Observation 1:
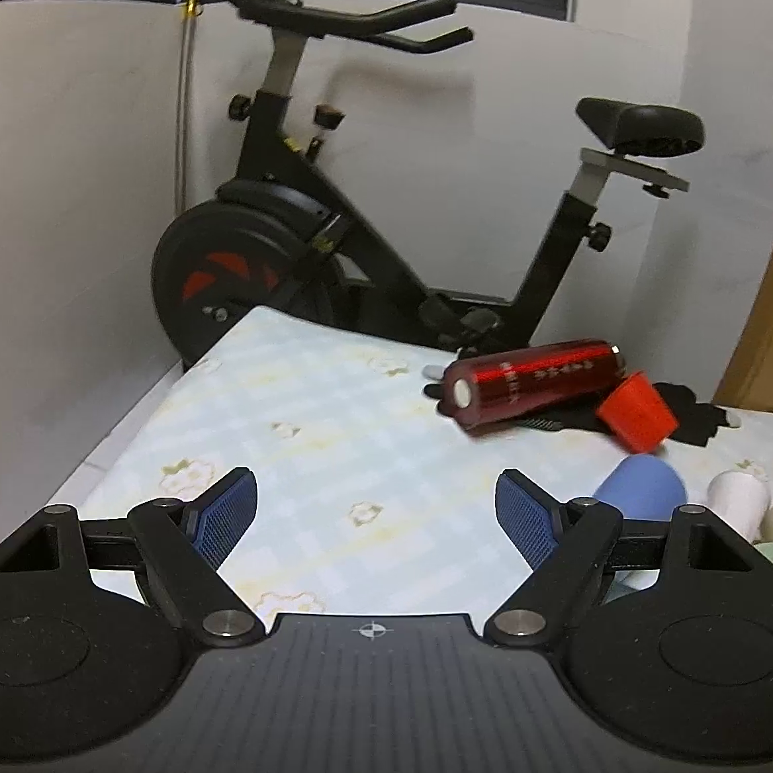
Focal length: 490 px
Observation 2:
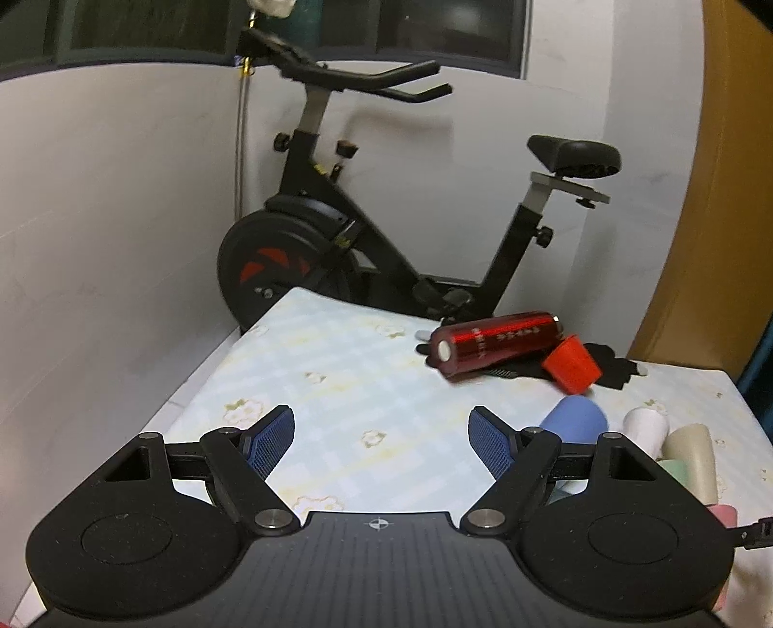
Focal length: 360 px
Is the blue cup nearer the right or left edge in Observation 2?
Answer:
right
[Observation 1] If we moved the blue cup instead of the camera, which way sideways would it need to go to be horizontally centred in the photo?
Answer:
left
